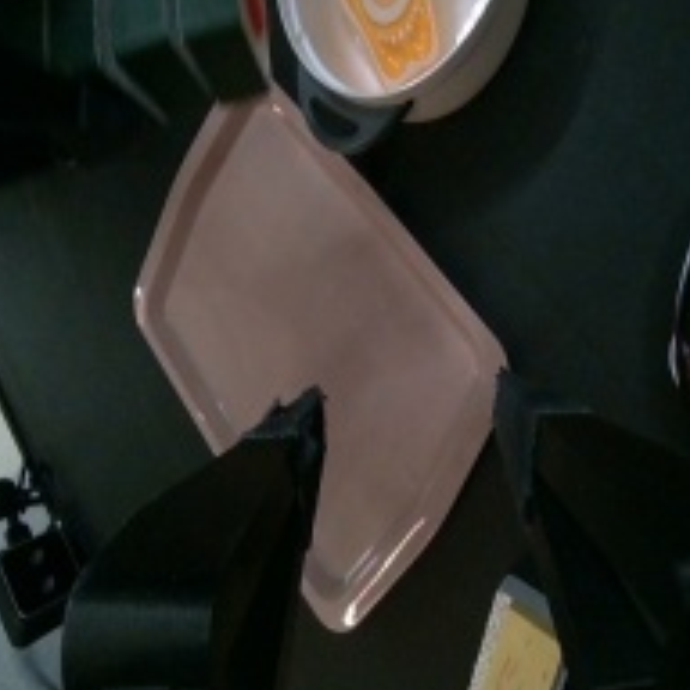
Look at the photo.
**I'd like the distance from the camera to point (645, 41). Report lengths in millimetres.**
Approx. 234 millimetres.

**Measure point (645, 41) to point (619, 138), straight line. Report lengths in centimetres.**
Approx. 3.2 centimetres.

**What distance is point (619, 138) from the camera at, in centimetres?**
Approx. 23.9 centimetres.

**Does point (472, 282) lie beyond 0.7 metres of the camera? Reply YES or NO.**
NO.

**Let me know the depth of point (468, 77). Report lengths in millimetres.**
Approx. 243 millimetres.

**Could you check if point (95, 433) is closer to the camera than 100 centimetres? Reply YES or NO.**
YES.

